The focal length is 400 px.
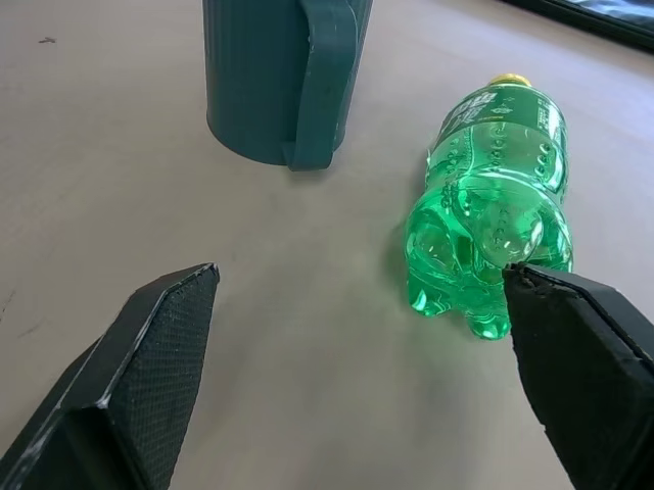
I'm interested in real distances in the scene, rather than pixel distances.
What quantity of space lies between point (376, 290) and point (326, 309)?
0.023 metres

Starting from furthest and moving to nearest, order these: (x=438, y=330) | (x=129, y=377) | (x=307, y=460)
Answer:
(x=438, y=330) → (x=307, y=460) → (x=129, y=377)

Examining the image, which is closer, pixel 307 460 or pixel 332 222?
pixel 307 460

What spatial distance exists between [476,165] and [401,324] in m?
0.067

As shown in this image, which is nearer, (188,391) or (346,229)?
(188,391)

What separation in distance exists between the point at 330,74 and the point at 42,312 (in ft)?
0.432

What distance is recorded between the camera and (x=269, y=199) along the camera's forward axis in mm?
184

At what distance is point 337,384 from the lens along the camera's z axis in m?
0.129

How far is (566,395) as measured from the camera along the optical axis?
7.2 cm

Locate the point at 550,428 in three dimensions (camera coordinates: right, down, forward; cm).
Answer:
(4.4, 3.5, 7.7)

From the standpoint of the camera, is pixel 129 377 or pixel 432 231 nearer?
pixel 129 377

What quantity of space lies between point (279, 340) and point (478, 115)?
0.437 feet

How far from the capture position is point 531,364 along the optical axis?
0.274 ft

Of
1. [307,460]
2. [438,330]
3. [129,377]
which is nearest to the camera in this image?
[129,377]

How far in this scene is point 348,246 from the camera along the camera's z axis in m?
0.172

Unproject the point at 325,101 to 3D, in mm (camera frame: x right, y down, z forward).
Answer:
(1, -60, 165)

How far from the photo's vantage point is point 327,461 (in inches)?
4.32

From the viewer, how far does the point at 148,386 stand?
64mm

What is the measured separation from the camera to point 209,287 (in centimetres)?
9.5

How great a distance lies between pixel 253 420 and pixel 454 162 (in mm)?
120

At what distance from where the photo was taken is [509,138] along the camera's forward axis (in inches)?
6.49

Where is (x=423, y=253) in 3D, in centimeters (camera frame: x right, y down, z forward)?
(3.6, 0.3, 14.3)

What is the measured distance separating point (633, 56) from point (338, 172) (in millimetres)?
388
